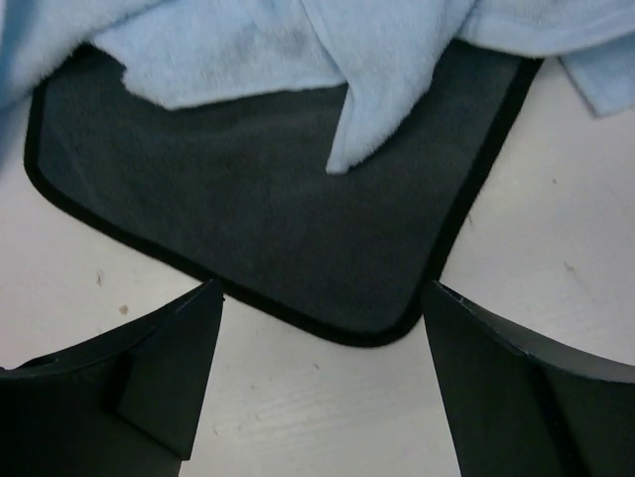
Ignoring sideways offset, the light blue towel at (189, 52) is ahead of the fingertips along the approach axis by 13.8 cm.
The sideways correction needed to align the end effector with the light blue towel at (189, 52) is 7.5 cm to the left.
